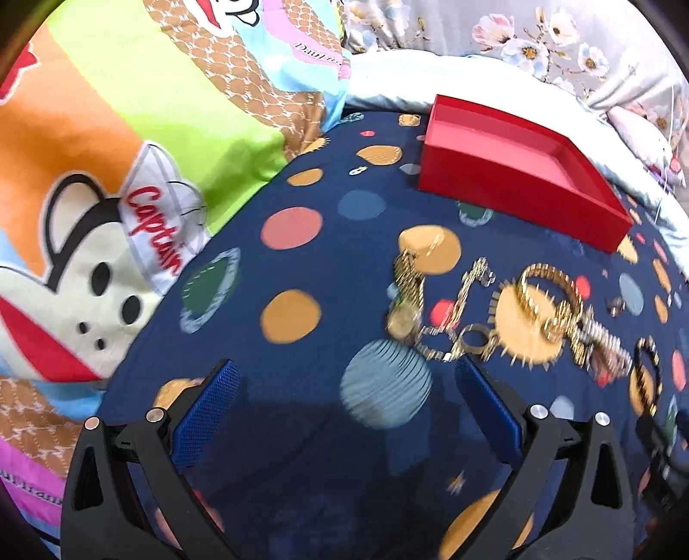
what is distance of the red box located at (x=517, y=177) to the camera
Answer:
18.0 cm
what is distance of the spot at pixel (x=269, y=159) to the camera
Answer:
26.9 cm
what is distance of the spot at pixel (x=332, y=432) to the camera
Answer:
11.6 cm
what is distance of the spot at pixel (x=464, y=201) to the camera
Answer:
22.3 cm
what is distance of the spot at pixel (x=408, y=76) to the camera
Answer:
45.1 cm
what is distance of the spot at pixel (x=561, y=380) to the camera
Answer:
12.0 cm
